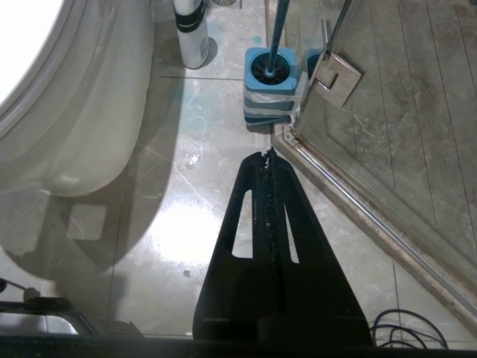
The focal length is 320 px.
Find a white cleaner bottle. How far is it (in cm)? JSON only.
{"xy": [191, 32], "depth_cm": 70.1}
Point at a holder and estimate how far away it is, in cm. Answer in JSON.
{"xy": [270, 79], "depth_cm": 62.6}
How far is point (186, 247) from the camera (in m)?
0.661
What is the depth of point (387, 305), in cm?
62.4
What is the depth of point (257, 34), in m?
0.854
